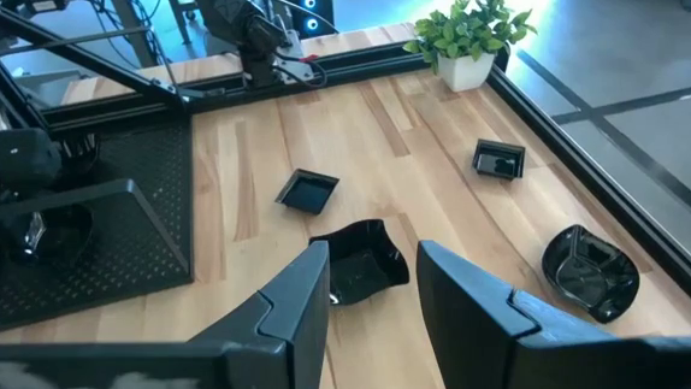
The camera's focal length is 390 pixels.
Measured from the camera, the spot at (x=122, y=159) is 572 mm away.
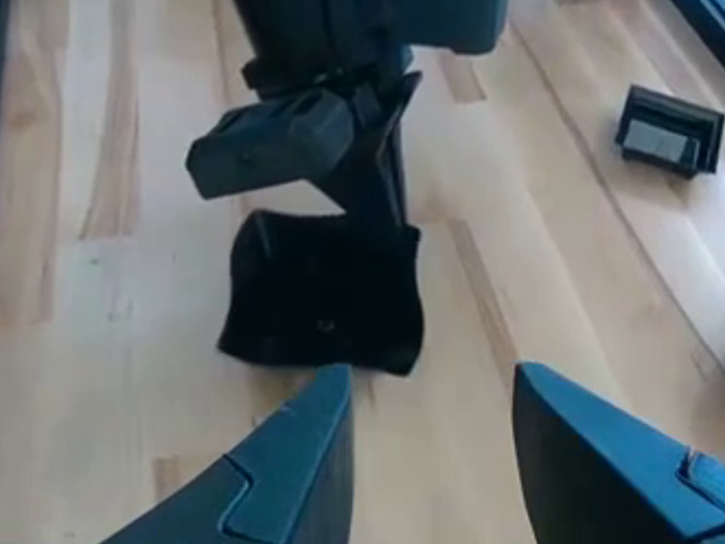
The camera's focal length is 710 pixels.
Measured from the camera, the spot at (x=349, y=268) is 359 mm away.
